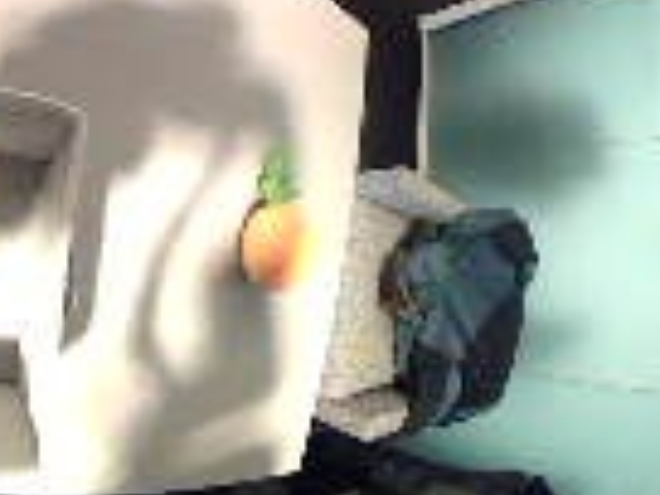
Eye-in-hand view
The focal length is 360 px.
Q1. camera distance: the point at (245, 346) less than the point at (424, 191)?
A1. yes

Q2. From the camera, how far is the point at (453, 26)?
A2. 2442mm

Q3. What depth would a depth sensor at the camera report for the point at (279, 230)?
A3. 422mm

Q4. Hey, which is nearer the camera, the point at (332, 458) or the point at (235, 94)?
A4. the point at (235, 94)

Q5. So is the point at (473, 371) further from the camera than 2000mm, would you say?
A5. no

